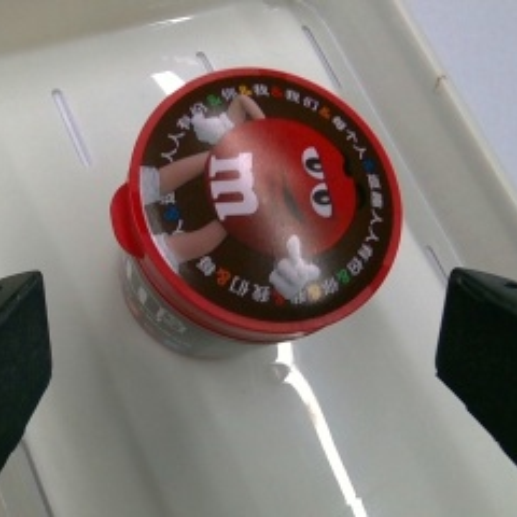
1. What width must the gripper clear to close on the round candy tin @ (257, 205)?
0.069m
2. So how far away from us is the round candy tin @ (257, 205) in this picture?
0.102m
